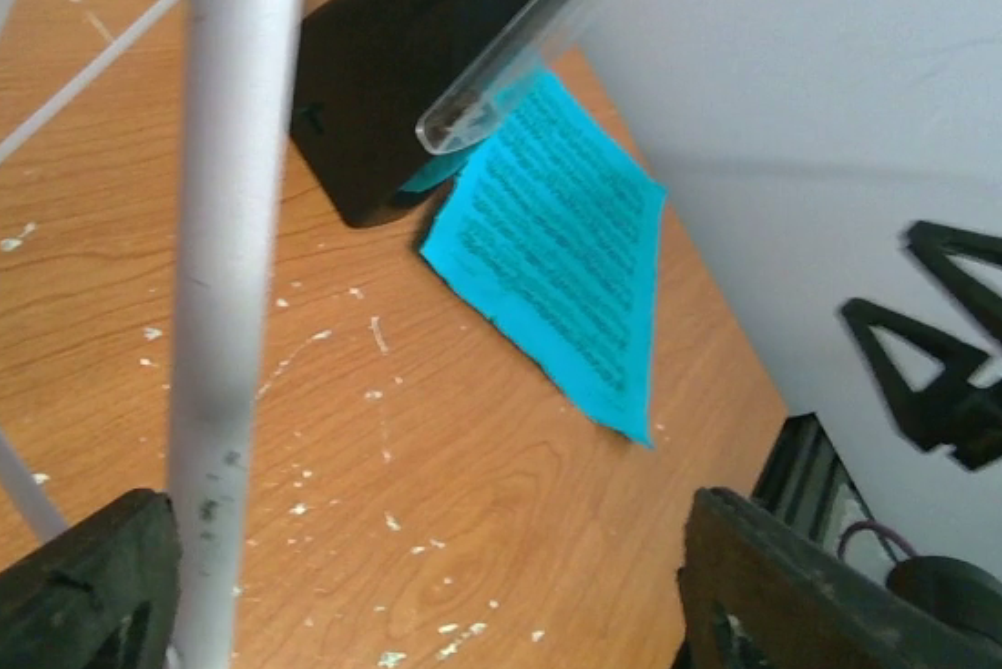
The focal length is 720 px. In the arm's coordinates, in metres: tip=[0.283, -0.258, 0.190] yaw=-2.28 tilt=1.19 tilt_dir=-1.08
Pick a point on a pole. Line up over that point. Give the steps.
Pole: at (234, 288)
Going straight down, the gripper lands at: (18, 657)
Error right in the picture ≈ -0.032 m, after correcting for the viewing angle (in raw pixels, the point is right of the landing spot)
Error up in the picture ≈ 0.027 m
Picture right, in the arm's axes = (cos(yaw), sin(yaw)) = (cos(-2.28), sin(-2.28)) = (-0.651, -0.759)
Picture up, in the arm's axes = (-sin(yaw), cos(yaw)) = (0.759, -0.651)
Move = error right × picture right + error up × picture up = -0.032 × (-0.651, -0.759) + 0.027 × (0.759, -0.651) = (0.041, 0.007) m
Target = tip + move = (0.283, -0.258) + (0.041, 0.007) = (0.324, -0.251) m
Distance to move = √(0.041² + 0.007²) = 0.042 m
Already lined up (within 0.02 m)? 0.042 ≥ 0.02, so no
